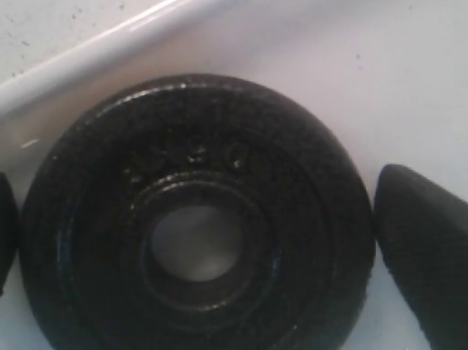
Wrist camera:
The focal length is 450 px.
For the jaws to reach the seated black disc at <222, 143>, they need to travel 0.3 in to the right, 1.2 in up and 0.4 in back.
The lateral correction needed for the tray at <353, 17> is to the right.
For the fingertips to be even with the tray, the arm must advance 0.9 in.
In the gripper's frame, the tray's up/down displacement from the approach line is 2.1 in up.
